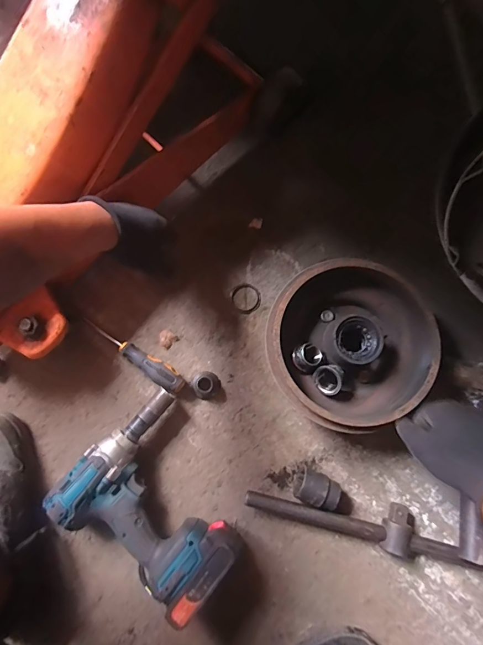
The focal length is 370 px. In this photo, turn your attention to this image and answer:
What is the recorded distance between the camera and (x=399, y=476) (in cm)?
53.6

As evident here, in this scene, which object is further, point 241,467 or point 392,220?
point 392,220

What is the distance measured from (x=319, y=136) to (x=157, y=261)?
328 mm

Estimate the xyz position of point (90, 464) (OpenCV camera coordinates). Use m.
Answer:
(-0.195, 0.183, 0.478)

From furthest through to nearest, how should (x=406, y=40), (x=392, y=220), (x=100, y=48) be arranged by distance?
(x=392, y=220) > (x=406, y=40) > (x=100, y=48)

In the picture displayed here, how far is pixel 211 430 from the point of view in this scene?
54.7 cm

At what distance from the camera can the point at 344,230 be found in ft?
1.998

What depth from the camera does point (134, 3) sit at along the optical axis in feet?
1.199

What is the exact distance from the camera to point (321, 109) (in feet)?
1.889

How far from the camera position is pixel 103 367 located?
0.561 m

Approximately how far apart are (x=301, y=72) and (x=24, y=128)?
39.9 cm

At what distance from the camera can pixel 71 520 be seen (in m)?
0.464

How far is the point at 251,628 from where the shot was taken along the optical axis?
0.487 m

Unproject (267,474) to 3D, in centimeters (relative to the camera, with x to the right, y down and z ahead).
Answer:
(3.8, 22.0, 53.4)

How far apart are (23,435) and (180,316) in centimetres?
28.2

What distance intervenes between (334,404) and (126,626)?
40.1cm

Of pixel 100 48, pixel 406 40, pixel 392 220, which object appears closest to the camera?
pixel 100 48

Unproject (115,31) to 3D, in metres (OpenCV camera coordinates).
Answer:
(-0.127, -0.295, 0.374)

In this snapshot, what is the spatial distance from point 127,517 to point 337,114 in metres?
0.648

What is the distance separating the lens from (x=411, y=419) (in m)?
0.452

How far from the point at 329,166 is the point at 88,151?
361mm

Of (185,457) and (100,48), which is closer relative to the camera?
(100,48)

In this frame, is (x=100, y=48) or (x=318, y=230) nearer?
(x=100, y=48)
